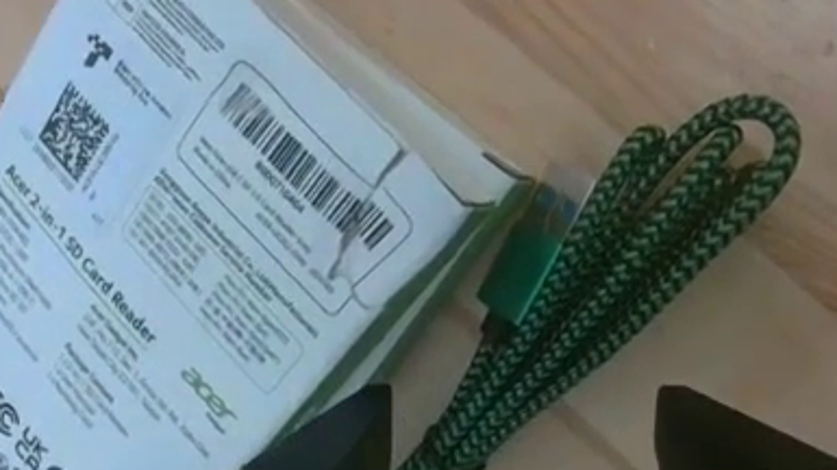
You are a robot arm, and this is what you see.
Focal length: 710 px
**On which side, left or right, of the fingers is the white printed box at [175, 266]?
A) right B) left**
B) left

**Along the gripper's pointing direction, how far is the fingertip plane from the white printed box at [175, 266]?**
0.8 in.

